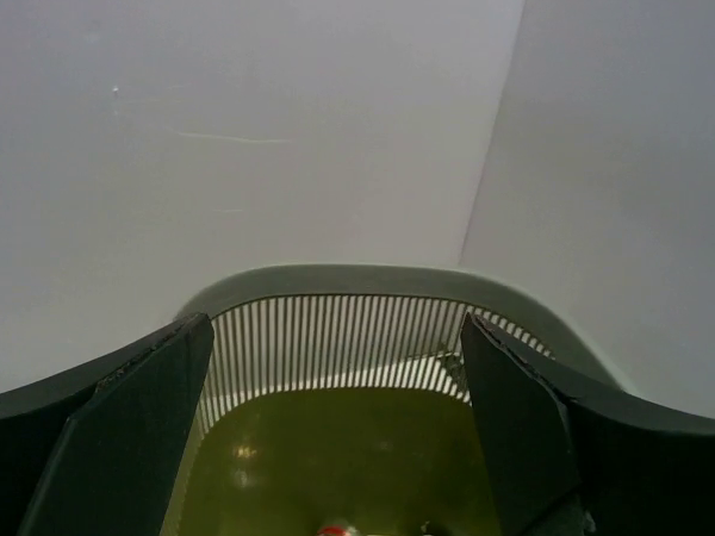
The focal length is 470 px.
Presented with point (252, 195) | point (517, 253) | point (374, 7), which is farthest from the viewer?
point (517, 253)

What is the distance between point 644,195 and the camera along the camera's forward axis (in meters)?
0.407

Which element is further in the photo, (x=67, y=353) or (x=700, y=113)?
(x=67, y=353)

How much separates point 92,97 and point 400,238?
0.375m

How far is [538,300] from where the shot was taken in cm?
30.2

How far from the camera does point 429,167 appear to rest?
22.68 inches

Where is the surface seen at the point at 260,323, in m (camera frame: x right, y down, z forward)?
(-0.065, 0.037, 0.313)

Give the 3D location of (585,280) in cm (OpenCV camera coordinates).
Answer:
(23.3, 1.3, 47.5)

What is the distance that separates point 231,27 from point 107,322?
338mm

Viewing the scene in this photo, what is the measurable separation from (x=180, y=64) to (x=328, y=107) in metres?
0.148

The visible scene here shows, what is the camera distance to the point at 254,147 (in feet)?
1.579

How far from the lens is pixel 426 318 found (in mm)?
342

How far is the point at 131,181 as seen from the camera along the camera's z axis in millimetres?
452

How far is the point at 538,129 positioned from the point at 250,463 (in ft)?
1.447

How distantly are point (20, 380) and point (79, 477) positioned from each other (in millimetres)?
551

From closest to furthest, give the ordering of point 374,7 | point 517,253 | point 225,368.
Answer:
1. point 225,368
2. point 374,7
3. point 517,253

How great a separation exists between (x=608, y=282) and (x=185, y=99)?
440 mm

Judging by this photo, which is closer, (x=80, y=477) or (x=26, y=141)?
(x=80, y=477)

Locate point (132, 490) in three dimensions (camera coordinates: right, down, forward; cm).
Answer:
(-4.8, 4.8, 9.8)

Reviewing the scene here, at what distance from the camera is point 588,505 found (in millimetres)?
71

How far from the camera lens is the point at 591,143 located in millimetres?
452

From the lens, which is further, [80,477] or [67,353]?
[67,353]

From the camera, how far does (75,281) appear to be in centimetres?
48.1
